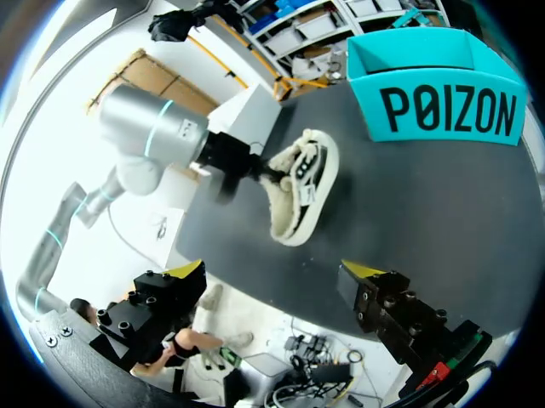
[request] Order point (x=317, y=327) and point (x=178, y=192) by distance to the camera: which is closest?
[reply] point (x=317, y=327)
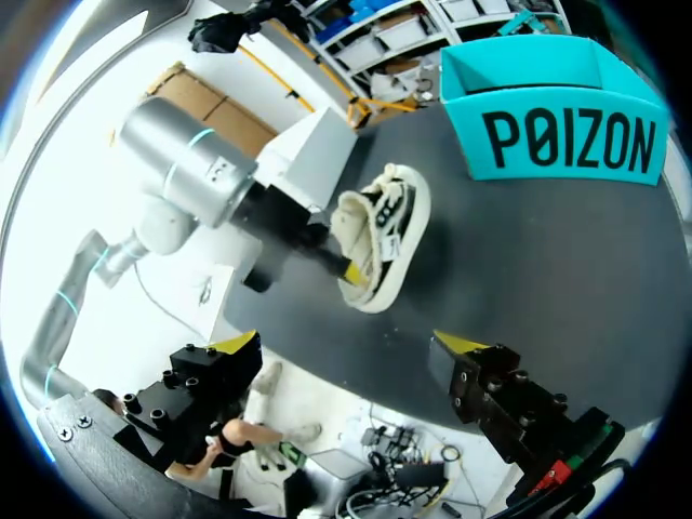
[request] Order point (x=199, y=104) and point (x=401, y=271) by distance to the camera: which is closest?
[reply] point (x=401, y=271)
